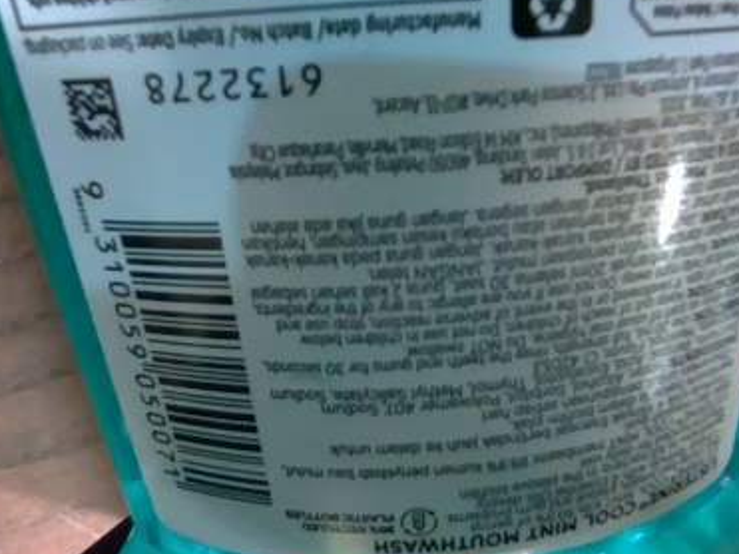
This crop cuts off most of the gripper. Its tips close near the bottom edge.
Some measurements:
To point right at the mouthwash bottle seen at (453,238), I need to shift 0.3 cm right and 5.3 cm up.
